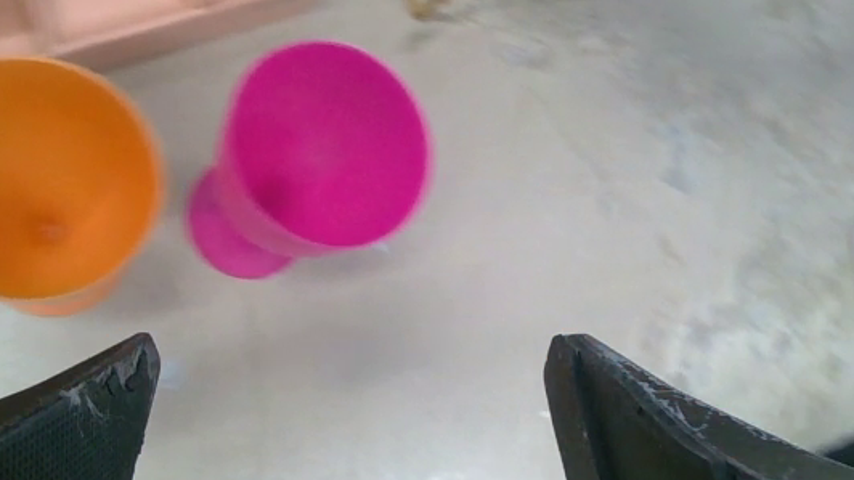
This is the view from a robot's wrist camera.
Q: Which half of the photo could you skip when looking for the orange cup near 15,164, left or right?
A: right
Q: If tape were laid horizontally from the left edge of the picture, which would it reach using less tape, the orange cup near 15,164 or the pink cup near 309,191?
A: the orange cup
